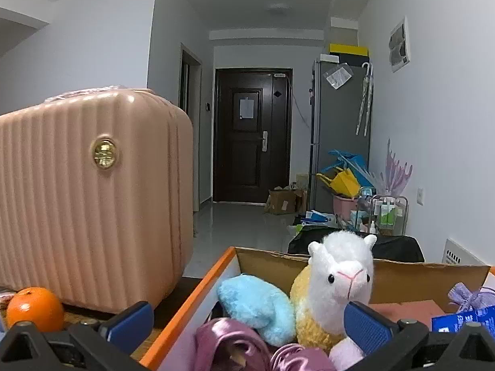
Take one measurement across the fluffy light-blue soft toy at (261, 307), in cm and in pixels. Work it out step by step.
True size: about 7.8 cm
Opposite edges: (223, 281), (295, 331)
Apparent size = sqrt((295 - 223)^2 + (331 - 281)^2) = 88 px
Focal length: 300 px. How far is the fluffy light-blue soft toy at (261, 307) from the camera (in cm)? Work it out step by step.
Depth = focal length * true size / apparent size = 300 * 7.8 / 88 = 26.6 cm
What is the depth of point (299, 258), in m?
0.325
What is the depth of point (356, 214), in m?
2.081
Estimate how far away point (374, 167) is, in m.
2.448
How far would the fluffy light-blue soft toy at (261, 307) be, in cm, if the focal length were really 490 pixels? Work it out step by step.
Depth = focal length * true size / apparent size = 490 * 7.8 / 88 = 43.4 cm
